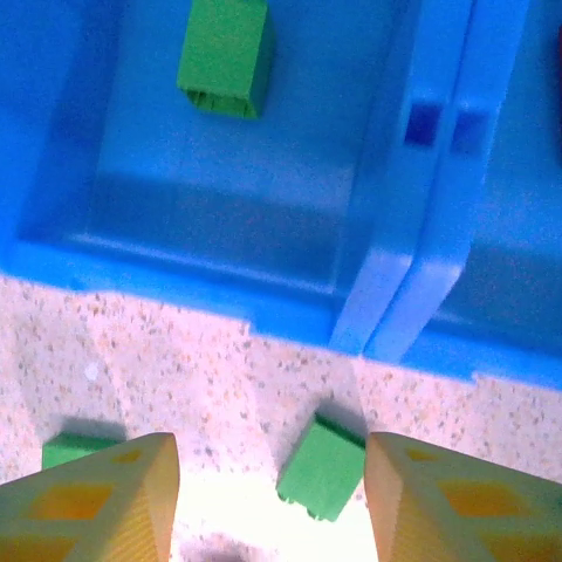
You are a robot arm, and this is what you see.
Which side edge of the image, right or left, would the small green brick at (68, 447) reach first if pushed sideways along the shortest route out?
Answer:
left
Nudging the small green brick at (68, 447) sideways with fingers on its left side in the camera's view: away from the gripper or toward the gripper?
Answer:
toward the gripper
